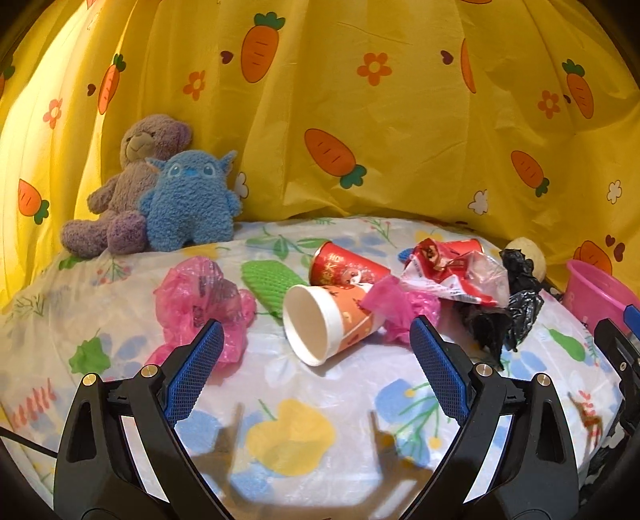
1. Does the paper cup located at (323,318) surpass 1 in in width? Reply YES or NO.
YES
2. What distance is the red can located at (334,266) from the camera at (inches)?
10.4 in
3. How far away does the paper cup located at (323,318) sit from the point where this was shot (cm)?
18.4 cm
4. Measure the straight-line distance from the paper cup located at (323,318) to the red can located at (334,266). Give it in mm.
90 mm
